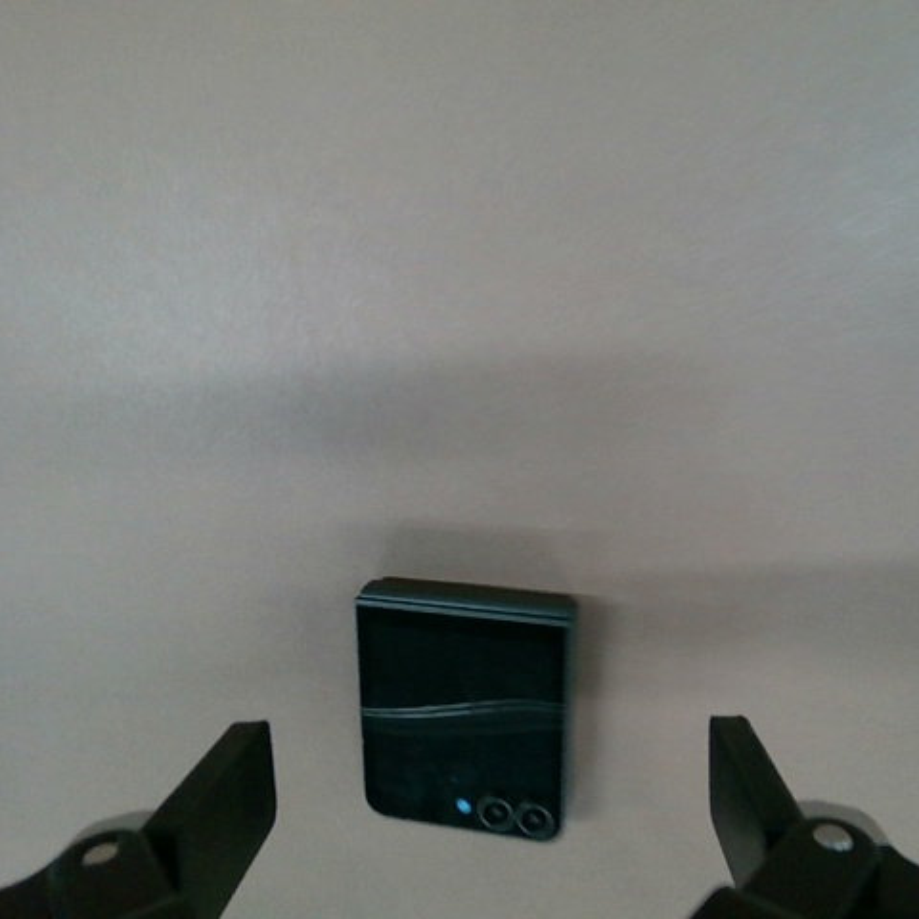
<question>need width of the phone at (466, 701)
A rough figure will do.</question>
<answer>Approximately 3 inches.</answer>
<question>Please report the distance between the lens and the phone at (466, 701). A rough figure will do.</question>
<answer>Approximately 9 inches.</answer>
